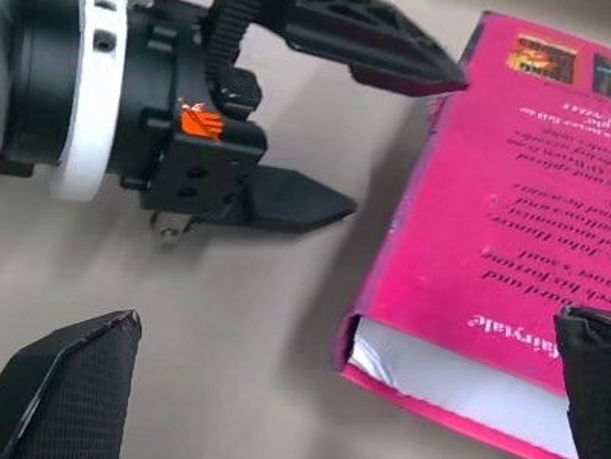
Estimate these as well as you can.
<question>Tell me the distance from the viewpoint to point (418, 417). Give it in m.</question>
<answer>0.203 m.</answer>
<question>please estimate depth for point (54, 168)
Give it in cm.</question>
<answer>18.5 cm.</answer>
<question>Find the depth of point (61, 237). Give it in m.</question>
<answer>0.231 m.</answer>
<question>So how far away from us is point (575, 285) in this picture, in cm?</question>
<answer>18.7 cm.</answer>
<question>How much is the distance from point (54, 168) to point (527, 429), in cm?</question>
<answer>16.1 cm.</answer>
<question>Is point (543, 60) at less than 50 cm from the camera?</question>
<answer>Yes.</answer>
